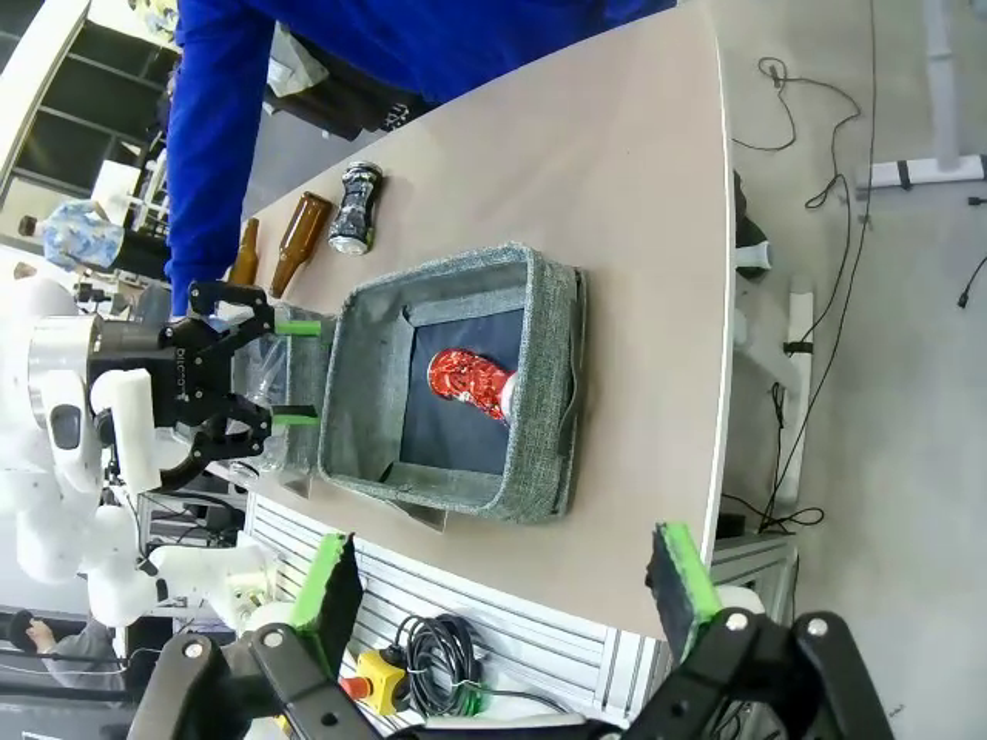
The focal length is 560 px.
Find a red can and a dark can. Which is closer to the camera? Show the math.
Red can: pixel (464, 376), depth ≈ 51.4 cm
Dark can: pixel (350, 232), depth ≈ 74.7 cm
Comparison: 51.4 < 74.7
Answer: red can
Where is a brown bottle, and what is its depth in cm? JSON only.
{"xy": [313, 208], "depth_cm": 88.8}
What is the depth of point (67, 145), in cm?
381.3
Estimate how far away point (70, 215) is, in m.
3.322
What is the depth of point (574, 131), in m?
0.546
